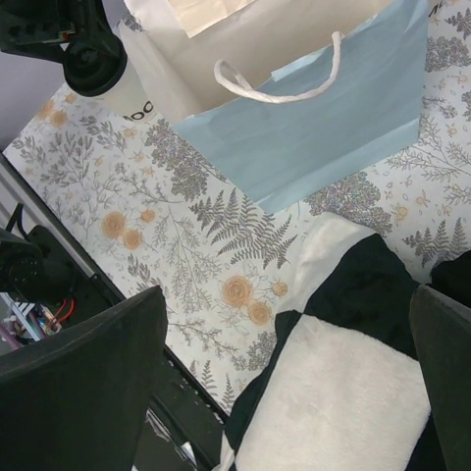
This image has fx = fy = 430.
With the gripper as reference, the bag @ (321, 117) sits to the right.
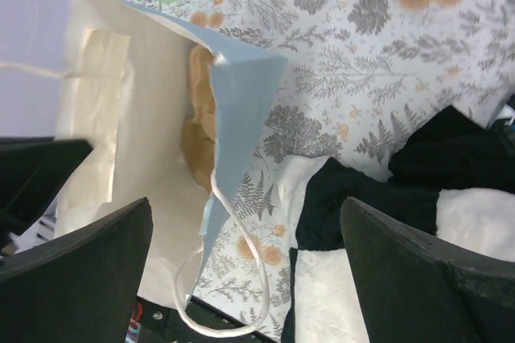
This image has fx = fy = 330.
With the gripper as reference, the bag @ (124, 104) sits to the left.
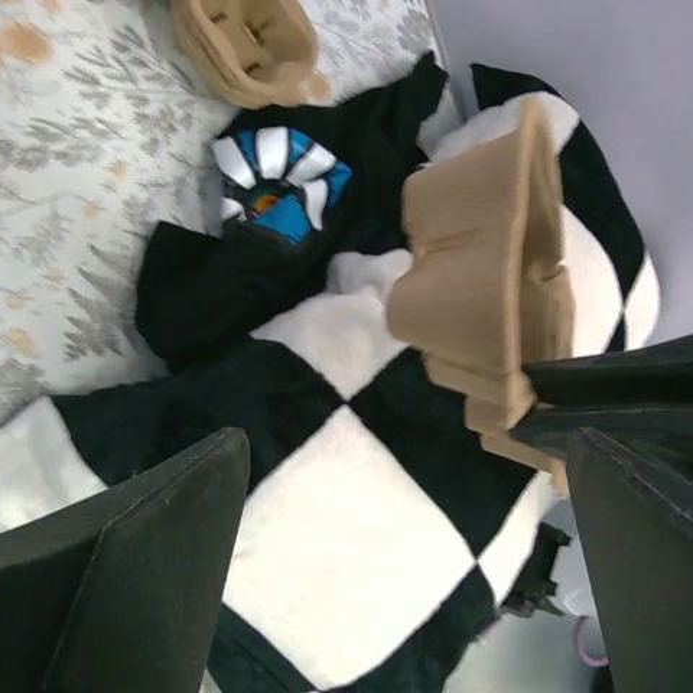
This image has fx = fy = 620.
With the gripper as reference, the floral cloth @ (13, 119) sits to the left.
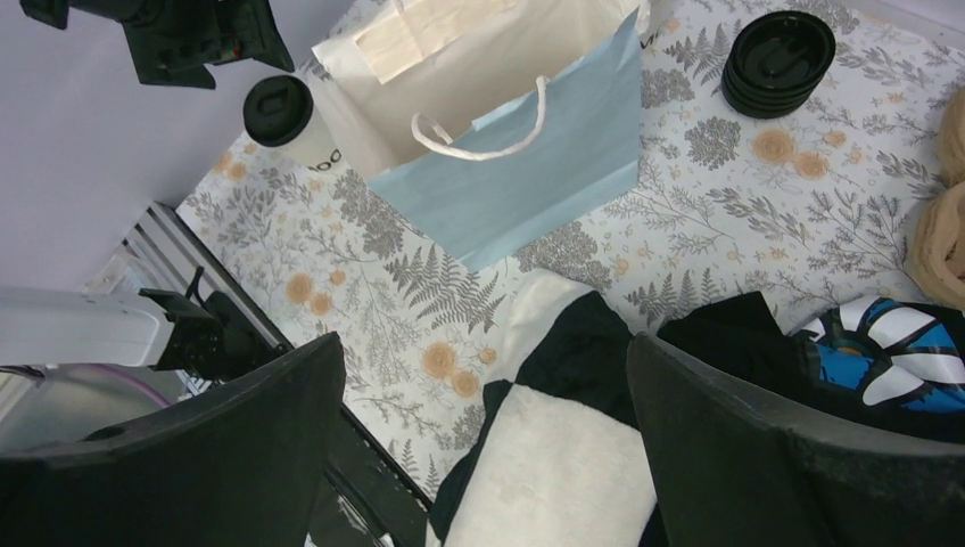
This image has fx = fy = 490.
With the gripper as reference, the bag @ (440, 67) sits to the left.
